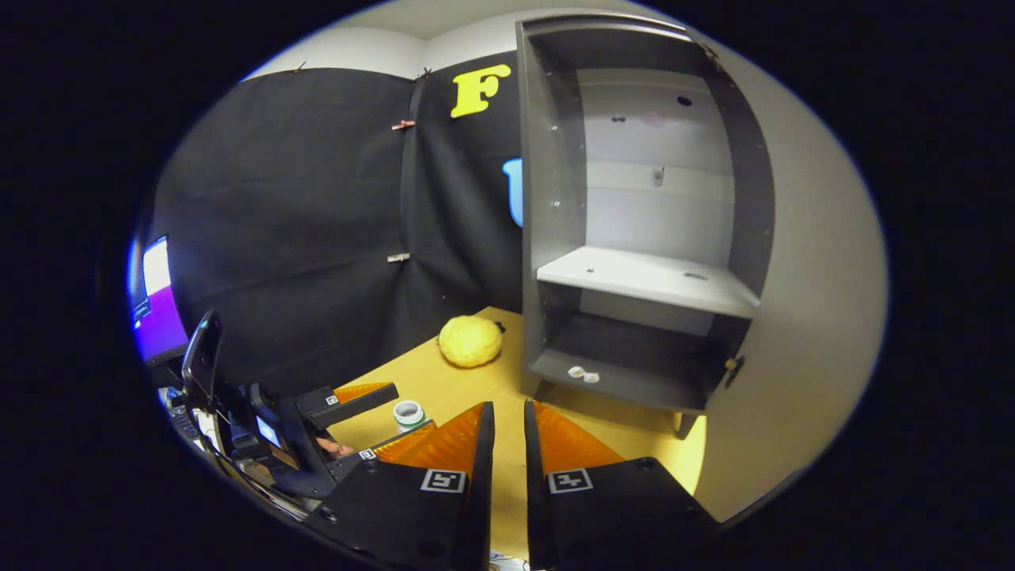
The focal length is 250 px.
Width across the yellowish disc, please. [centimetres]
14.9 centimeters.
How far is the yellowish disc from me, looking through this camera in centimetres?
56.4 centimeters.
